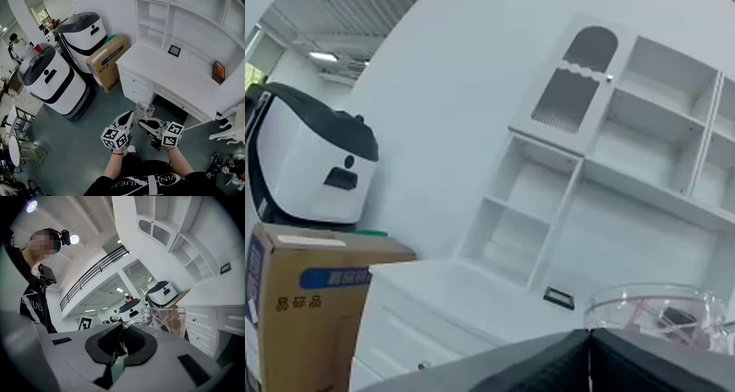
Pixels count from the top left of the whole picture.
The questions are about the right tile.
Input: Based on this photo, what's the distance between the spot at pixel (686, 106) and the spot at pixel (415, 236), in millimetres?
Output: 1464 mm.
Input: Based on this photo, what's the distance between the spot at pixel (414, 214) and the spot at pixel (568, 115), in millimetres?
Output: 863 mm.
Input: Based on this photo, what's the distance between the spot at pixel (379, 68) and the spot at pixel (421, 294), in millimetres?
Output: 1631 mm.
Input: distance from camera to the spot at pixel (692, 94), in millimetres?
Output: 853 mm.
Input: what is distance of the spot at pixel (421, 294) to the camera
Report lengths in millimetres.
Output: 513 mm.
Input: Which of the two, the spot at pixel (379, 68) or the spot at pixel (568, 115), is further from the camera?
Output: The spot at pixel (379, 68).
